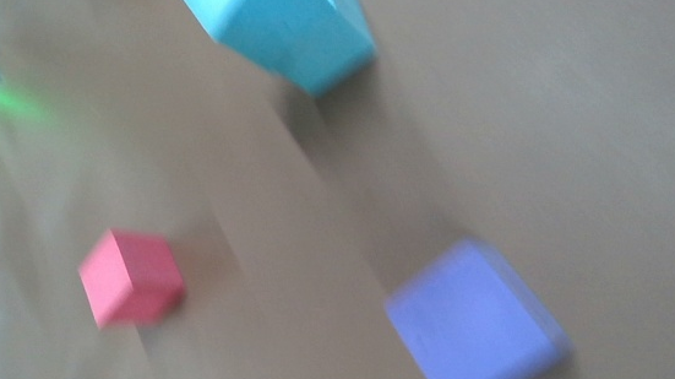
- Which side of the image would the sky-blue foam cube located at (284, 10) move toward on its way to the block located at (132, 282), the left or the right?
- left
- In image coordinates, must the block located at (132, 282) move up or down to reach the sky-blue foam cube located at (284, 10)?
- up
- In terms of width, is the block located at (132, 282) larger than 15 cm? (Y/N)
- N
